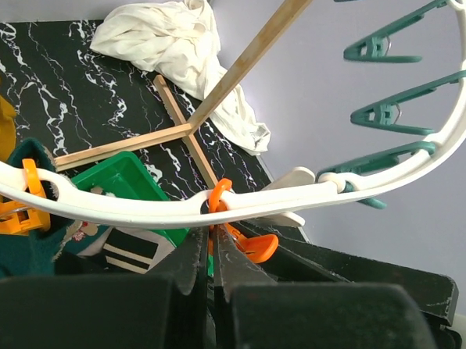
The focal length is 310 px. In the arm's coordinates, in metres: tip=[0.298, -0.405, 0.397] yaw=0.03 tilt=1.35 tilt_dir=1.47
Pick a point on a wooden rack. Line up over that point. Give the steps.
Wooden rack: at (259, 52)
Spot straight below the gripper: (213, 228)
Gap right in the picture ≈ 0.136 m
Gap up in the picture ≈ 0.319 m
Picture right, in the arm's axes = (cos(yaw), sin(yaw)) = (cos(0.03), sin(0.03)) = (1.000, 0.030)
Picture up, in the arm's axes = (-sin(yaw), cos(yaw)) = (-0.030, 1.000)
Move = gap right × picture right + gap up × picture up = 0.136 × (1.000, 0.030) + 0.319 × (-0.030, 1.000) = (0.126, 0.323) m
Target = tip + move = (0.298, -0.405) + (0.126, 0.323) = (0.424, -0.082) m
Distance to move = √(0.126² + 0.323²) = 0.347 m
Lined up before moving (within 0.02 m)? 0.347 ≥ 0.02, so no
